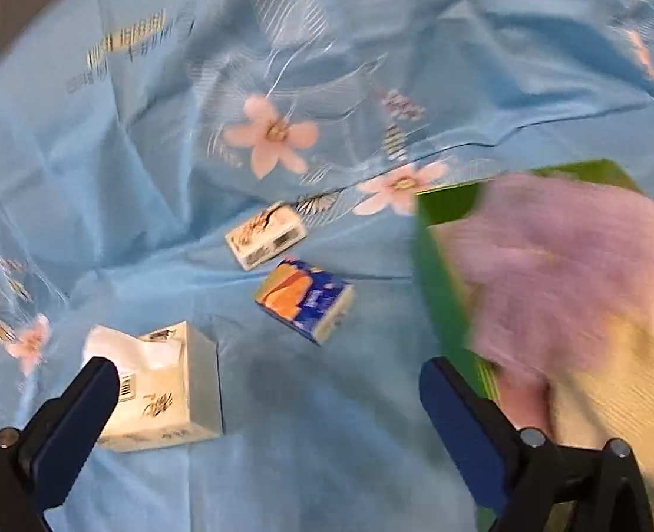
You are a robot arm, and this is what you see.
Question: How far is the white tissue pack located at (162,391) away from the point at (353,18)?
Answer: approximately 36.0 centimetres

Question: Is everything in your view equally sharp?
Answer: No, the right side is blurry.

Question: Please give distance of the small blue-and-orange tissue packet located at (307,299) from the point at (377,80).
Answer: approximately 23.0 centimetres

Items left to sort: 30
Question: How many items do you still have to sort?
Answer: I have 30 items left to sort.

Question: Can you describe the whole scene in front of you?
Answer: A wrinkled blue sheet with pink flowers covers the surface, with a white tissue box and two small printed packages lying on it. On the right, a green box holds a fluffy purple item and something pale yellow. Two dark gripper fingers reach in from the bottom corners.

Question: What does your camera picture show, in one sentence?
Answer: It shows a few small boxes on a blue floral sheet beside a green box of soft items, with gripper fingers at the lower edges.

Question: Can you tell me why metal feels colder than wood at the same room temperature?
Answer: Metal conducts heat away from your skin faster than wood does.

